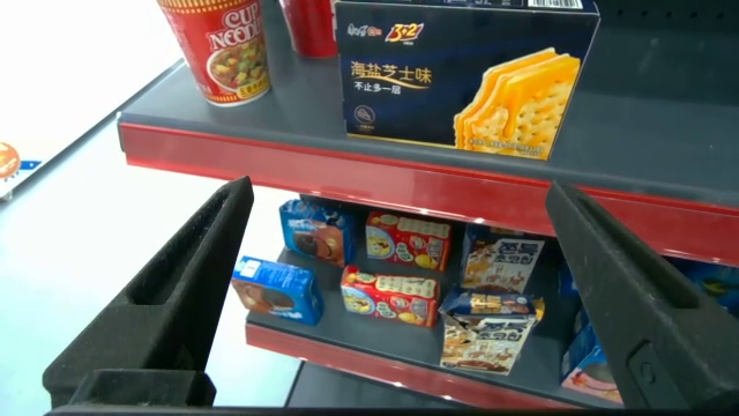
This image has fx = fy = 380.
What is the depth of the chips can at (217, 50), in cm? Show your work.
Real span: about 6.7 cm
Opposite edges: (183, 54), (265, 45)
Span in pixels = sqrt((265 - 183)^2 + (54 - 45)^2) = 82 px
Distance from the camera = focal length * real span / span in pixels = 380 * 6.7 / 82 = 31.0 cm
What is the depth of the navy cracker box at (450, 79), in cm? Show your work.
Real span: about 15.4 cm
Opposite edges: (342, 79), (576, 79)
Span in pixels = 576 - 342 = 234 px
Distance from the camera = focal length * real span / span in pixels = 380 * 15.4 / 234 = 25.0 cm
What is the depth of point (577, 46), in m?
0.220
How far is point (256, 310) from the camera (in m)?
0.623
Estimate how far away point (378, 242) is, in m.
0.662
